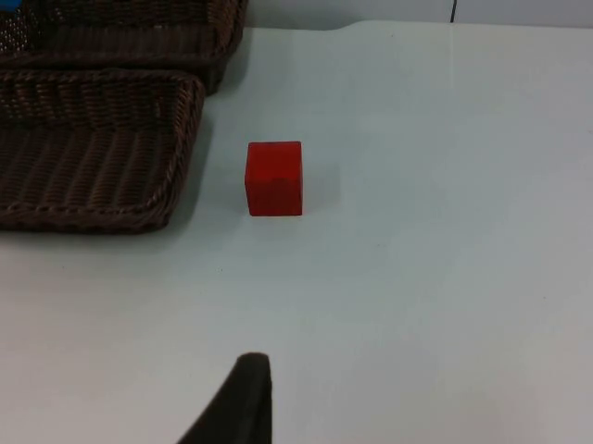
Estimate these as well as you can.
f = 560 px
Operator: From where the camera sits, does the point at (548, 191) lie nearer than the point at (157, 367)? Reply YES or NO.
Robot: NO
Operator: Can you estimate how far the point at (95, 204) is from the point at (417, 288)? (Unit: meters)
Robot: 0.30
Operator: The point at (417, 288) is how far from the camera? (Unit: meters)
Robot: 0.46
Operator: distance camera the point at (95, 204)
(Unit: meters)
Robot: 0.52
